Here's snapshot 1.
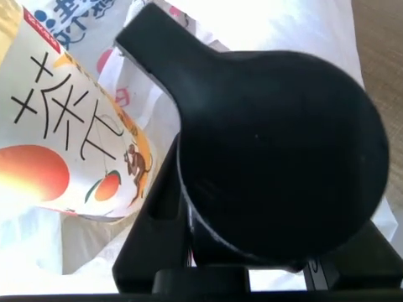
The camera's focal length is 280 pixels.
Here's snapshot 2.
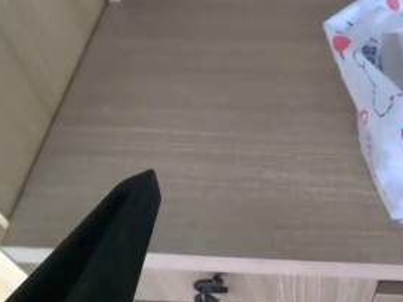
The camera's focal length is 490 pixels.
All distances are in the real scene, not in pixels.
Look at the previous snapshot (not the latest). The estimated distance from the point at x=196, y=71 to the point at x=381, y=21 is 8.2 in.
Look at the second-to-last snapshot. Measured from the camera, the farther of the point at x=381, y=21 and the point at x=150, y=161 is the point at x=381, y=21.
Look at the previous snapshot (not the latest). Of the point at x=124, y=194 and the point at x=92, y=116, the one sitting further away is the point at x=124, y=194.
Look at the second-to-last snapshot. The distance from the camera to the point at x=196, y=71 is 2.5 in.
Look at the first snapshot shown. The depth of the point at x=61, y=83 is 4.0 in.
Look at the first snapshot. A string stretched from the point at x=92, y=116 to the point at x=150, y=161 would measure 2.4 in.
